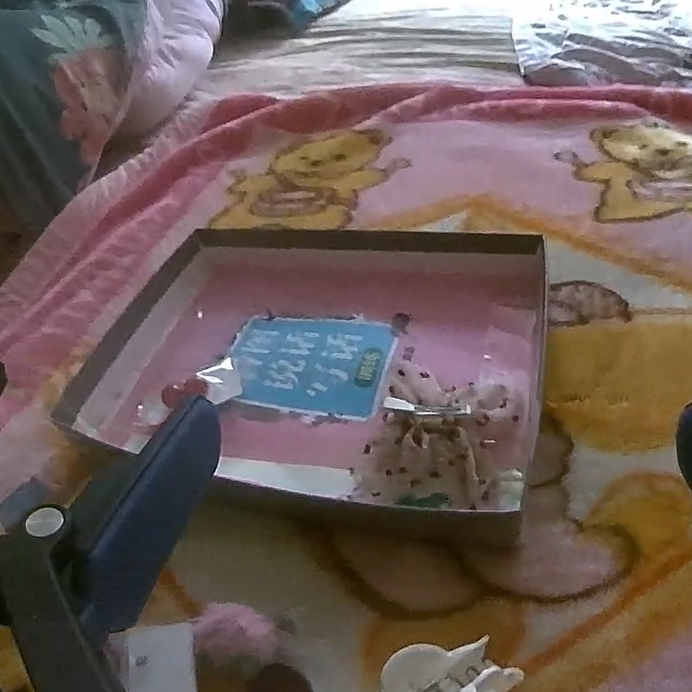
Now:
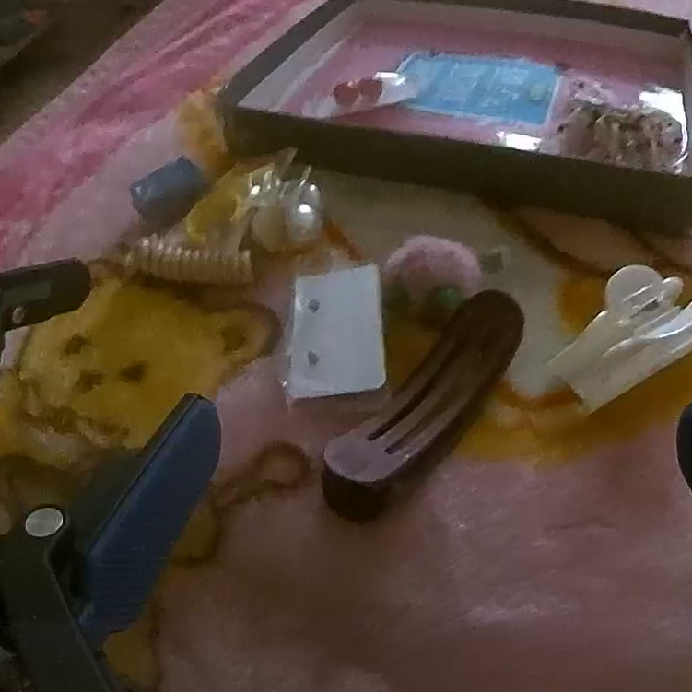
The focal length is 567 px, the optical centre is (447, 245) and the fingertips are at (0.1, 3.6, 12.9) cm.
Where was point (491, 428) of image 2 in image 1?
out of view
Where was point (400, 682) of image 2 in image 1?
out of view
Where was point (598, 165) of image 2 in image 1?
[398, 507]
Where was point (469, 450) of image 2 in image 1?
out of view
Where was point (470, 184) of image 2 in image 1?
[287, 514]
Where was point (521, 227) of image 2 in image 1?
[336, 560]
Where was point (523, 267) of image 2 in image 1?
[333, 612]
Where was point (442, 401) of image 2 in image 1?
out of view
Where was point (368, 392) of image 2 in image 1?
out of view
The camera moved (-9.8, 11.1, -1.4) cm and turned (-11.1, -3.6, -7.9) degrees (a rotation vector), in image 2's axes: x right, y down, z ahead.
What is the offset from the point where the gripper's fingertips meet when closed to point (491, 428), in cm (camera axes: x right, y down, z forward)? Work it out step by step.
In image 1: out of view, so can't triangulate
Depth by eye ≈ 21.0 cm
Right of the camera ≈ 1.7 cm
Down from the camera ≈ 7.0 cm
From the fingertips = (right, down, depth) - fingertips = (1.7, 7.0, 21.0) - (0.1, 3.6, 12.9) = (1.6, 3.4, 8.1) cm
Between the fingers? no
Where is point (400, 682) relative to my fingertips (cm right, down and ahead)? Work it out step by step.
In image 1: out of view, so can't triangulate
Depth by eye ≈ 14.7 cm
Right of the camera ≈ -1.6 cm
Down from the camera ≈ 14.6 cm
From the fingertips = (right, down, depth) - fingertips = (-1.6, 14.6, 14.7) - (0.1, 3.6, 12.9) = (-1.7, 11.0, 1.8) cm
Between the fingers? no
